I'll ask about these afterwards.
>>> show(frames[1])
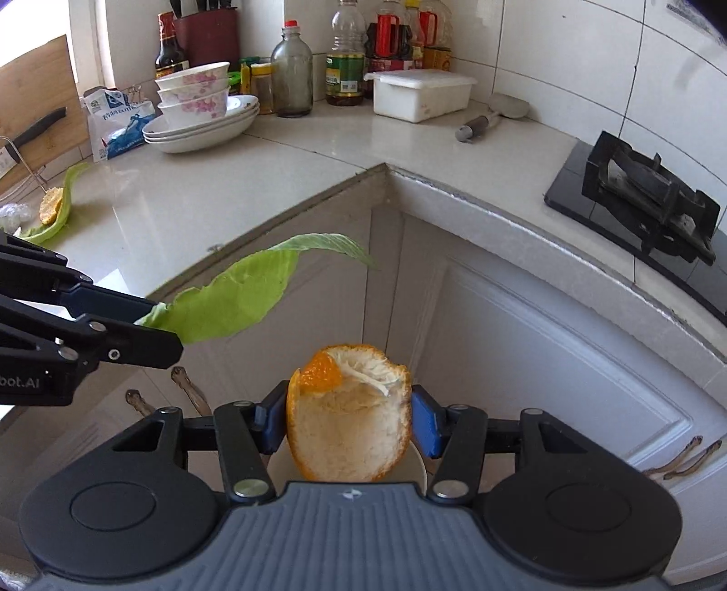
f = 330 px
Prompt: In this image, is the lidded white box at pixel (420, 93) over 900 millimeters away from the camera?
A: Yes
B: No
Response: B

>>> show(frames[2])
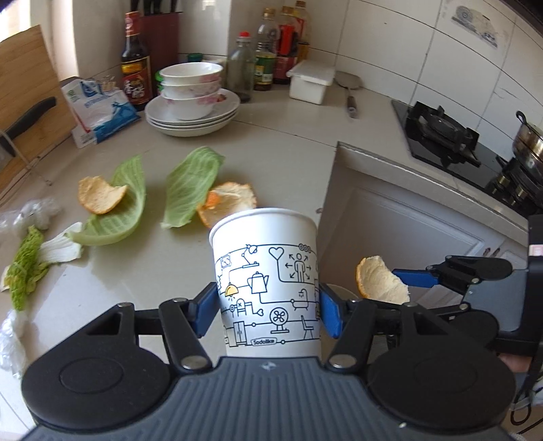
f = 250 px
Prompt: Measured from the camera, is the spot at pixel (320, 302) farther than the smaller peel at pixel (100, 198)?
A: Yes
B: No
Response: B

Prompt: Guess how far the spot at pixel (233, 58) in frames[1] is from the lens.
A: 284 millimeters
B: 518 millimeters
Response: B

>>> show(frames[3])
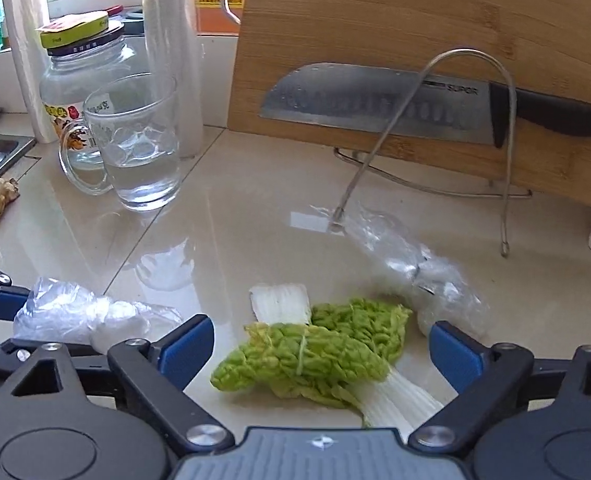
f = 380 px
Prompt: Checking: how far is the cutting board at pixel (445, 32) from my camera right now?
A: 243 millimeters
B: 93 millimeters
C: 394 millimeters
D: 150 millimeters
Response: A

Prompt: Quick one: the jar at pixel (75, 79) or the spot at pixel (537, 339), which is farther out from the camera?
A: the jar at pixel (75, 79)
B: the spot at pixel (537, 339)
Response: A

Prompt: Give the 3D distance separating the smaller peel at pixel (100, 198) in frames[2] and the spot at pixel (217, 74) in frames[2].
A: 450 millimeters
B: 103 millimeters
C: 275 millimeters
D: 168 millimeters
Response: C

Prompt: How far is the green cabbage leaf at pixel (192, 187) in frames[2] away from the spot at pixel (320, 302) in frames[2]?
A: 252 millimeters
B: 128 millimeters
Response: A

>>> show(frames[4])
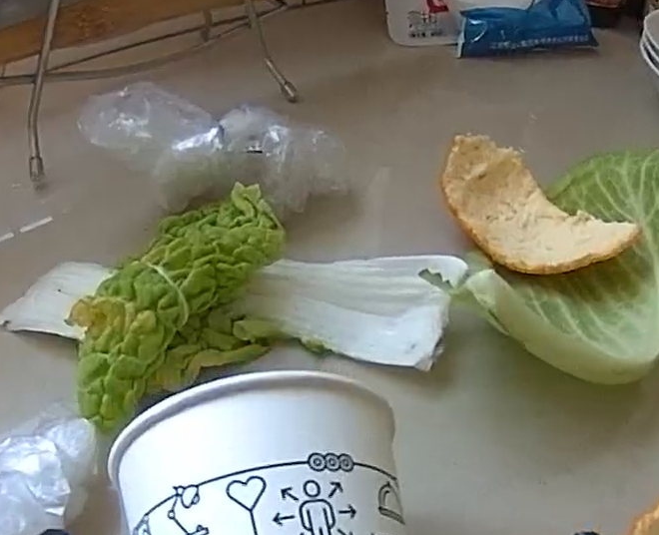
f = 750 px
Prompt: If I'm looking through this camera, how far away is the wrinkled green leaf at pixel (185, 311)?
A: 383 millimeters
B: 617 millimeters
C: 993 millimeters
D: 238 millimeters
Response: D

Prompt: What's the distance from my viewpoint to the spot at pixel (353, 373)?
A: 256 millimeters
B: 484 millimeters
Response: A

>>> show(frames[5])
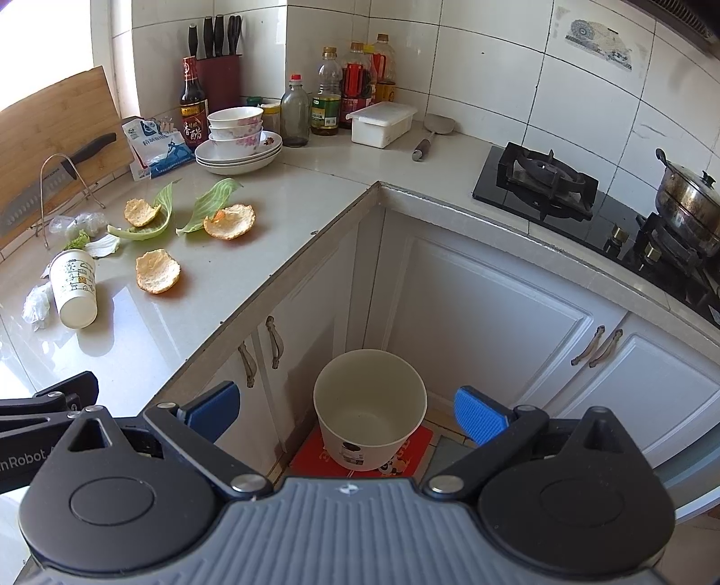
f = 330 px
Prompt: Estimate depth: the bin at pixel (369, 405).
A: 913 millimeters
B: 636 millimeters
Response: A

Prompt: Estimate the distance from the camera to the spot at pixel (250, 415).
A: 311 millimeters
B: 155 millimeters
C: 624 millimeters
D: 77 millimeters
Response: C

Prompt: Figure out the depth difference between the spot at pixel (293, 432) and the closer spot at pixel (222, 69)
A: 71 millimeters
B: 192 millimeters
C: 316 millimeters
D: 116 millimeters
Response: C

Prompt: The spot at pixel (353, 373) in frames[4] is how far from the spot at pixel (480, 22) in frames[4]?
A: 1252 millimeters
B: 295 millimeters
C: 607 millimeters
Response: B

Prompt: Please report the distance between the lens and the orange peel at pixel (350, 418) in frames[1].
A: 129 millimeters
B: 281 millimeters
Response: A

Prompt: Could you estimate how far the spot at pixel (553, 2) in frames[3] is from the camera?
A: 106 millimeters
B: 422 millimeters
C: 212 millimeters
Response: C

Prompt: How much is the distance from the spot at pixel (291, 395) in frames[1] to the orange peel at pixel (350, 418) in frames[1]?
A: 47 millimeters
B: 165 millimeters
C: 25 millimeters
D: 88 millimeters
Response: C

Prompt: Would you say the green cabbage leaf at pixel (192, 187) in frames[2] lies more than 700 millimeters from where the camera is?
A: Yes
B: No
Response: B

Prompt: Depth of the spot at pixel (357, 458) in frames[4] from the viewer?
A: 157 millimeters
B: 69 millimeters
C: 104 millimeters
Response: A

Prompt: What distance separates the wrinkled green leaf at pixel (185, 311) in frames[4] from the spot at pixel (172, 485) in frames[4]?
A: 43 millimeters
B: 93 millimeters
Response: B

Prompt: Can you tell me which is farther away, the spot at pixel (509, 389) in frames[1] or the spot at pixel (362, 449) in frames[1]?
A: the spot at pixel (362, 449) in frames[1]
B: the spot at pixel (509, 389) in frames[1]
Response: B

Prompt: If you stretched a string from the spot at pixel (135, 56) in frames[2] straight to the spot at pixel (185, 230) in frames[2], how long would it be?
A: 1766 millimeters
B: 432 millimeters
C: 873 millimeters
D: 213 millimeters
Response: B

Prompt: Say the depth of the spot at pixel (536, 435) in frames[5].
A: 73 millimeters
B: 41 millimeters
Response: A

